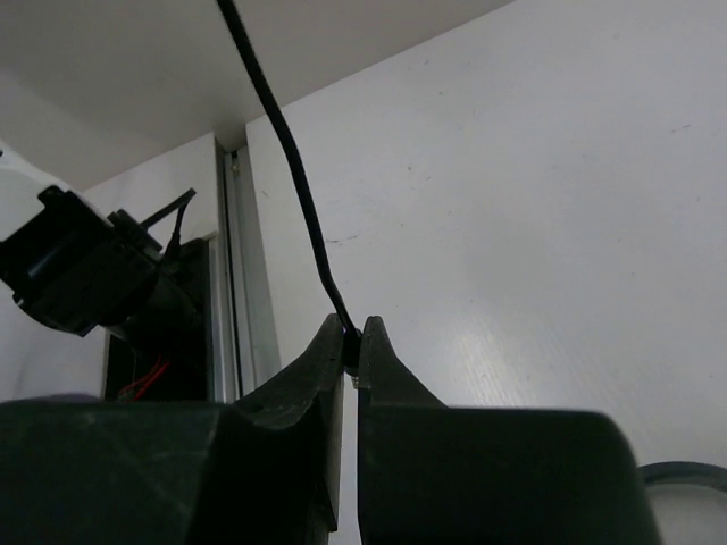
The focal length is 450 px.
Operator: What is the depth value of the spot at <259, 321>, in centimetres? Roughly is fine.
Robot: 39 centimetres.
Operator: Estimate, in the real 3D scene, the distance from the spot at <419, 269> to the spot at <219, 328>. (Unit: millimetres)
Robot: 177 millimetres.
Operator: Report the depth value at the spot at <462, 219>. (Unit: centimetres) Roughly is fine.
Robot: 38 centimetres.
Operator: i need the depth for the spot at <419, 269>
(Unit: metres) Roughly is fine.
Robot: 0.36 metres.
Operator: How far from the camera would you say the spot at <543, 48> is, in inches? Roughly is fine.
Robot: 19 inches.
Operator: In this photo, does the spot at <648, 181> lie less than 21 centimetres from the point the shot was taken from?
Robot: No.
